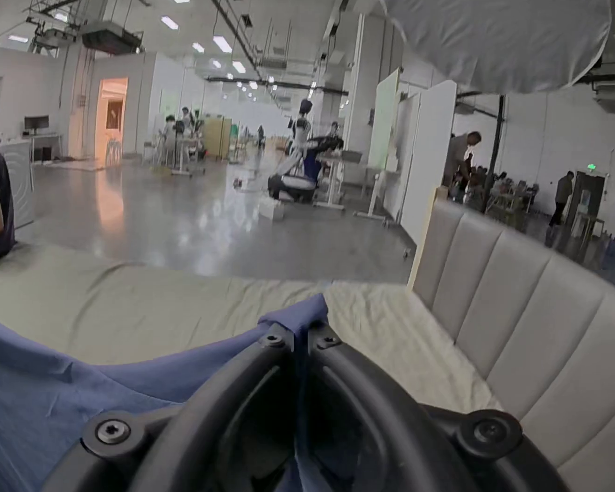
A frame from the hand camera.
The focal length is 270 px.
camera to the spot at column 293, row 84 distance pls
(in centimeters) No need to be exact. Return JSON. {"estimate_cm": 604}
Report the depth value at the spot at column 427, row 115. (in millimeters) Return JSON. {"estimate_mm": 2491}
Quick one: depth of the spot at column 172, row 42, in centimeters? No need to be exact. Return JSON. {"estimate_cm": 515}
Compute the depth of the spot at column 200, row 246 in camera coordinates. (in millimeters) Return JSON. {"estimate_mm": 2189}
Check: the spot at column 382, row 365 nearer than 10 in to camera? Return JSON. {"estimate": false}
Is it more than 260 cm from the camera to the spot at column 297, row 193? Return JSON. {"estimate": true}
